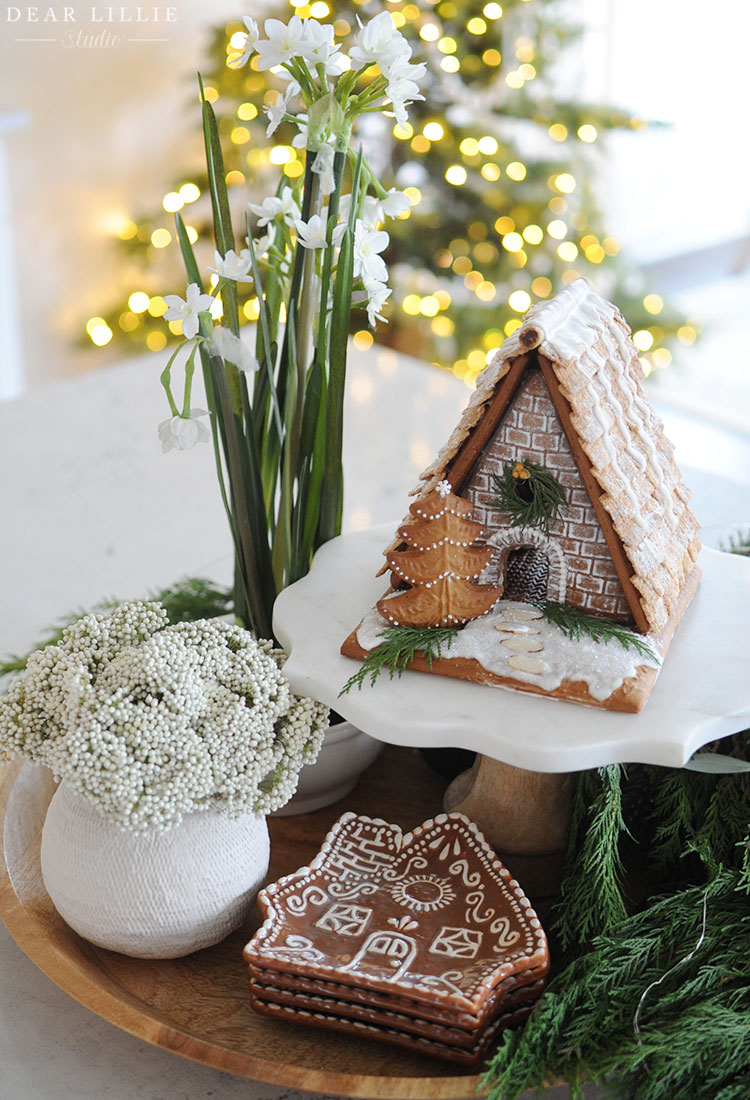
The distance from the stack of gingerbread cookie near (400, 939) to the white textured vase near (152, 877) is 141 mm.
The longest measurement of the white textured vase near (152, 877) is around 122 mm.
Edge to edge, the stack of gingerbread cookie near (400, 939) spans 156 mm.
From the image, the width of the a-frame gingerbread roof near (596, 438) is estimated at 169 mm.
